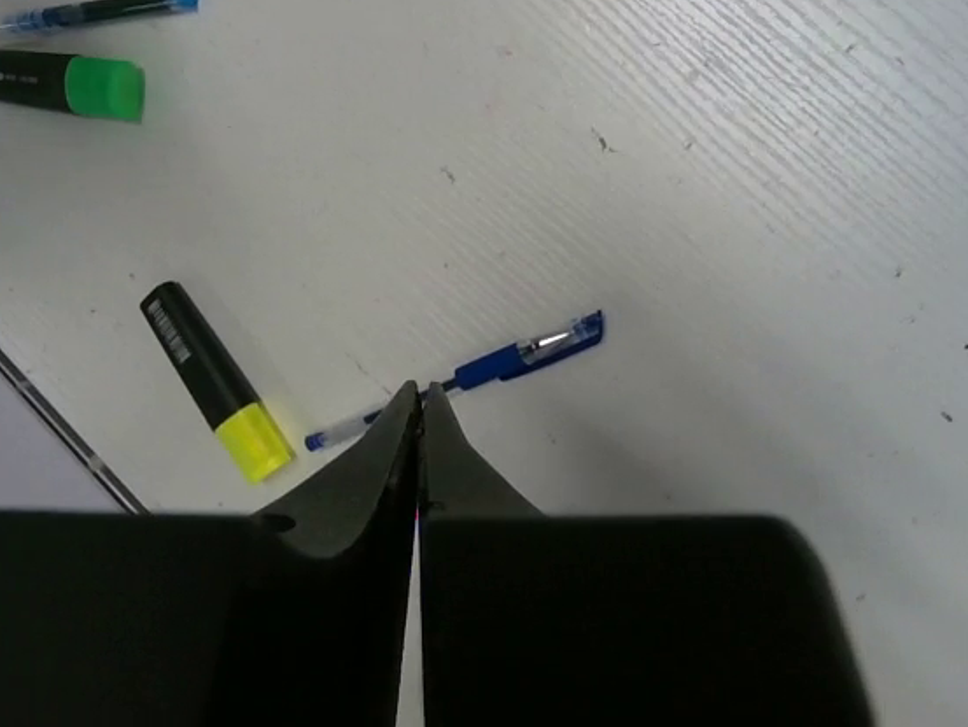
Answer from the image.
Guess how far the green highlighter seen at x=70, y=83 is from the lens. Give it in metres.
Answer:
It's roughly 0.318 metres from the lens.
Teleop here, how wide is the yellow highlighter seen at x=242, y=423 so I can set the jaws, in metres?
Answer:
My estimate is 0.026 metres.
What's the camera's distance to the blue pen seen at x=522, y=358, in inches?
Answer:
Roughly 10.8 inches from the viewpoint.
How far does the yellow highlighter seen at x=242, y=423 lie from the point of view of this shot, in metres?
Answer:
Estimated at 0.320 metres.
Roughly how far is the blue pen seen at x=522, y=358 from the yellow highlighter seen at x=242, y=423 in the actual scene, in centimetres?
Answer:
About 13.8 centimetres, straight-line.
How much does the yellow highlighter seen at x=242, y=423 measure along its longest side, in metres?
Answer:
Roughly 0.104 metres.
